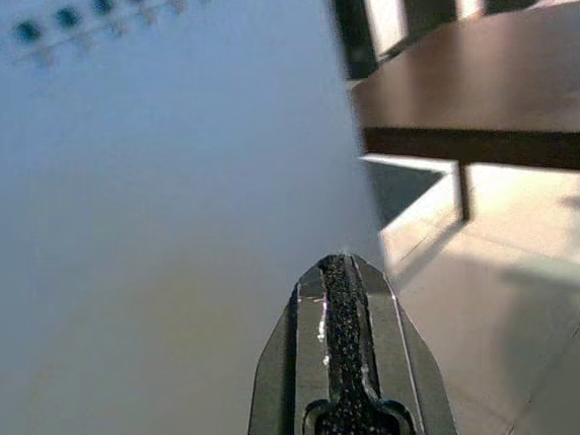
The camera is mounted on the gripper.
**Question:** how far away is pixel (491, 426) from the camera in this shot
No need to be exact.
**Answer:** 88 cm

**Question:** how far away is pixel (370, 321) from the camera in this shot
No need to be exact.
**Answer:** 8 cm

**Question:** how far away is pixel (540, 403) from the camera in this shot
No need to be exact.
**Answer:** 89 cm

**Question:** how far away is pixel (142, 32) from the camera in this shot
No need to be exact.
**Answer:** 42 cm

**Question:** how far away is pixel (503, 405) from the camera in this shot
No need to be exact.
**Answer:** 91 cm

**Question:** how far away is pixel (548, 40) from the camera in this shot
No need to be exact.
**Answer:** 90 cm

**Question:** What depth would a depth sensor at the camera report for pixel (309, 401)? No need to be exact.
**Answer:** 7 cm

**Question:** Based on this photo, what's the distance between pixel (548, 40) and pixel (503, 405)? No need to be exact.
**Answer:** 81 cm

